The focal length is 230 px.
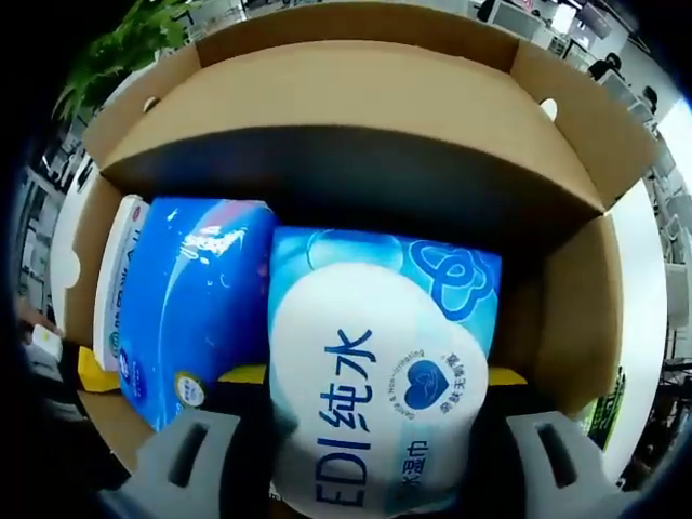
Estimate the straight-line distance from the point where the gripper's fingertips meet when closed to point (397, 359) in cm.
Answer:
6.6

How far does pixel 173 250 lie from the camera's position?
7.8cm

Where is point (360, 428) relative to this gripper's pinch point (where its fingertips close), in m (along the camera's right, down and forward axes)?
(-0.012, 0.000, -0.065)

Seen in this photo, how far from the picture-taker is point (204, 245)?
0.079 meters

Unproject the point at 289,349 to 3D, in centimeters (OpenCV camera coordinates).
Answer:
(-2.4, 2.8, 6.9)

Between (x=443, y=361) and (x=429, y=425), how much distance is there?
0.081 feet

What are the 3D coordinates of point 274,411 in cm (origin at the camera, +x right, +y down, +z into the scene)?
(-3.2, 5.3, 6.5)

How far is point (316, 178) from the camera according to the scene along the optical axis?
78mm

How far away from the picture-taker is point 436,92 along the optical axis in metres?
0.062

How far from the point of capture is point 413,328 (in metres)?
0.069

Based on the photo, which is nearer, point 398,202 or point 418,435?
point 418,435

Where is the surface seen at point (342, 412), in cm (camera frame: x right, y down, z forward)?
(-0.7, 4.9, 6.4)

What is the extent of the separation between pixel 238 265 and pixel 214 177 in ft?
0.141

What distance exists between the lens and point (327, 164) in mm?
70

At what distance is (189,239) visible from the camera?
0.261 ft

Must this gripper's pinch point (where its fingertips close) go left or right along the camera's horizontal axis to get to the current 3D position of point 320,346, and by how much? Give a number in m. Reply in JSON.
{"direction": "left", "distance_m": 0.025}

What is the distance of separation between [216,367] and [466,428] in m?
0.100

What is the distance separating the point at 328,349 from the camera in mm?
68

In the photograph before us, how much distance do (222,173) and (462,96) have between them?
0.102 m

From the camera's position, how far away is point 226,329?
0.078m

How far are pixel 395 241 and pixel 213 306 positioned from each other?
0.076 meters

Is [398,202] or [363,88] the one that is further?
[398,202]
